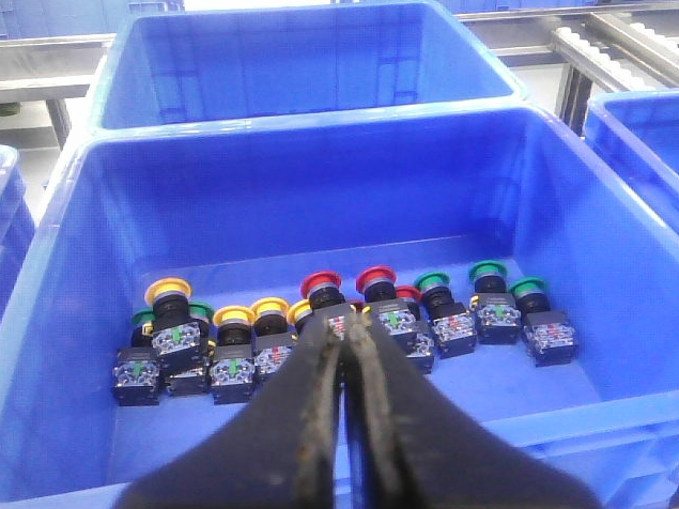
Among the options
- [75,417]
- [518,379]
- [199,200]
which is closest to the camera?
[75,417]

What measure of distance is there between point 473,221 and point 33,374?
43.9 cm

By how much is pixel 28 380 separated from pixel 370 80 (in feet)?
2.057

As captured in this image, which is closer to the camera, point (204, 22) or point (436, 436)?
point (436, 436)

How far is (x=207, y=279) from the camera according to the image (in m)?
0.543

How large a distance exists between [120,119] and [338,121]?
0.243 metres

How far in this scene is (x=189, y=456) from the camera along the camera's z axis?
68mm

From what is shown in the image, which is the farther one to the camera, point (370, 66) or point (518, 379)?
point (370, 66)

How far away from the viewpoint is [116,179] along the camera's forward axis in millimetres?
466

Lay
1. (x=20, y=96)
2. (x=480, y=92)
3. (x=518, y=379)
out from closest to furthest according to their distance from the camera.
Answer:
(x=518, y=379) → (x=480, y=92) → (x=20, y=96)

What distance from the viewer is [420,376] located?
0.093 m

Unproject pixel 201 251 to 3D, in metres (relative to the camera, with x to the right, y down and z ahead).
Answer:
(-0.143, -0.003, 0.545)

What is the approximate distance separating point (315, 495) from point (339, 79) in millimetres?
760

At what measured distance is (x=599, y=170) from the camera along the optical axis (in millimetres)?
418

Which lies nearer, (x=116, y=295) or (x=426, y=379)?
(x=426, y=379)

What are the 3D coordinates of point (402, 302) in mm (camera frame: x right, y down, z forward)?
(54, 41, 454)

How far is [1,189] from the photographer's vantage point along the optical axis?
0.402m

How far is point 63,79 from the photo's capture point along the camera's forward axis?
3.358 feet

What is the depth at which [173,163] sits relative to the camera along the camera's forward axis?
1.539 feet

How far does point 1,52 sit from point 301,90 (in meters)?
0.639

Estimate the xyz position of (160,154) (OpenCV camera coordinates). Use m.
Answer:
(-0.158, -0.088, 0.461)

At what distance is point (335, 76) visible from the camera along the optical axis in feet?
2.527

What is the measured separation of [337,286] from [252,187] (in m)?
0.126
